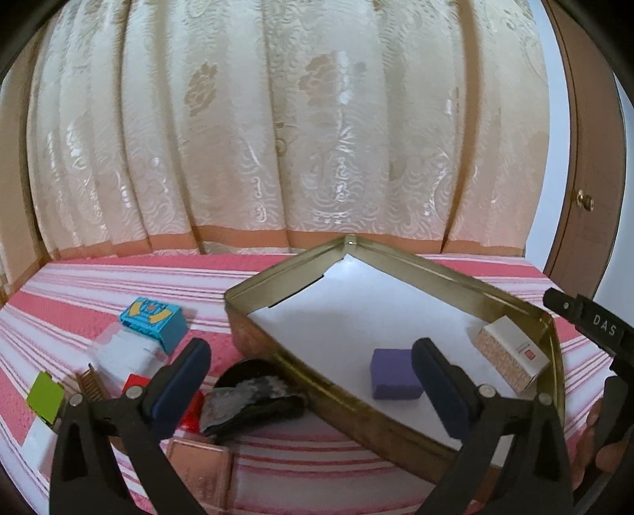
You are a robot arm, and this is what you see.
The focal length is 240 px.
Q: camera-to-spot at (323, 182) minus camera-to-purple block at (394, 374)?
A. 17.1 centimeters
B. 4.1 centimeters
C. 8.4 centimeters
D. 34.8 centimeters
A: A.
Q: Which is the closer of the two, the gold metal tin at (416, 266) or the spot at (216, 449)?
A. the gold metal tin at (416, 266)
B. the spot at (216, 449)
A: B.
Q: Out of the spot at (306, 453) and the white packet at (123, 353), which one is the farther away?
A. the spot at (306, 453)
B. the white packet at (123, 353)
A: B.
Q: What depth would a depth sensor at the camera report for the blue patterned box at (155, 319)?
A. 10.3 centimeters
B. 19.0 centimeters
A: B.
